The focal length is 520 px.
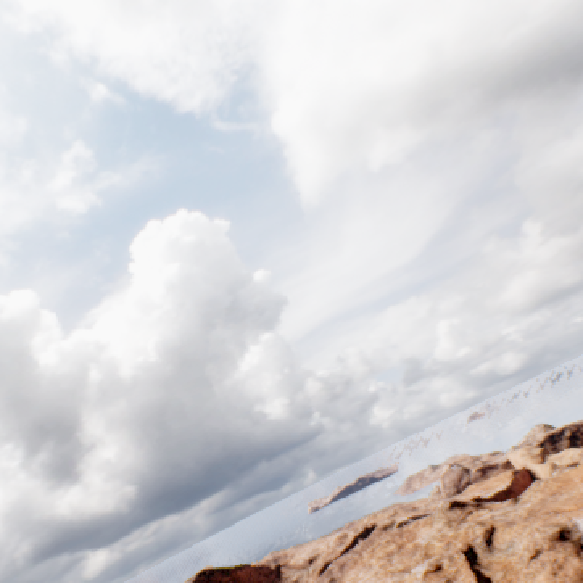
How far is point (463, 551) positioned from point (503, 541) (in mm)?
3533

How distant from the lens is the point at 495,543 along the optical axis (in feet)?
160

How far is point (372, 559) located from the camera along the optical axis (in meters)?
63.1

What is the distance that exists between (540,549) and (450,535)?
12242mm

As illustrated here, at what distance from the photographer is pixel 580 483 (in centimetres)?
5554

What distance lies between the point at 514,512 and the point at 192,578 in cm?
4114

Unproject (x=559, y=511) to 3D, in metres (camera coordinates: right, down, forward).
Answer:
(24.91, 21.66, 52.27)

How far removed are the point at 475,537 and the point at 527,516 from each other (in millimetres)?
6636

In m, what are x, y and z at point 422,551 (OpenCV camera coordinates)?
(12.63, 26.52, 51.81)

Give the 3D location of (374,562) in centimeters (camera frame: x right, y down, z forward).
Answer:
(962, 3364, 6198)

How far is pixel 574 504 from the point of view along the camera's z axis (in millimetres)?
51881

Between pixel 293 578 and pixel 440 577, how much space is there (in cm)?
3870

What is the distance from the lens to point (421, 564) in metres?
47.5

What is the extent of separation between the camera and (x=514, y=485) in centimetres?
8315

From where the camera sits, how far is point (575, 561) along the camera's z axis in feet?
128

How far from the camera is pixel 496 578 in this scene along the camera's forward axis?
142 feet

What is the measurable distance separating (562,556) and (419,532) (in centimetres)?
3103

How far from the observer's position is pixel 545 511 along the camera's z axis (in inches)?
2099
